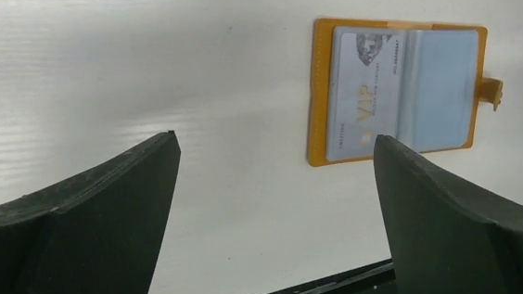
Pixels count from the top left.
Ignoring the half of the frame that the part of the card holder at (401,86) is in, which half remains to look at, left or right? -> Left
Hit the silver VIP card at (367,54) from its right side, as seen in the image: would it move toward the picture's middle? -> Yes
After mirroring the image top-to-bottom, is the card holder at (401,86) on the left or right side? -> Right
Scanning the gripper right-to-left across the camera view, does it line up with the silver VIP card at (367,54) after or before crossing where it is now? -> Before
